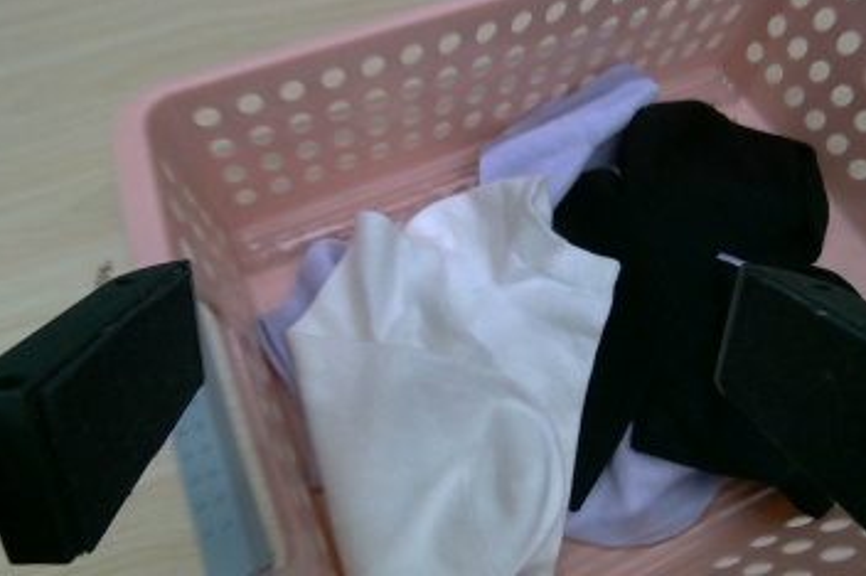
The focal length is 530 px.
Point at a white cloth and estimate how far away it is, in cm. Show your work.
Position in the image: (446, 333)
Opposite edges: (298, 376), (589, 376)
Size in pixels = 589 − 298 = 291 px
Actual size ≈ 10.7 cm
Distance from the camera = focal length × actual size ÷ size in pixels = 530 × 10.7 ÷ 291 = 19.5 cm
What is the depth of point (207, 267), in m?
0.175
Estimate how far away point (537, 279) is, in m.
0.211
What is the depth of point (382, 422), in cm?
18.1
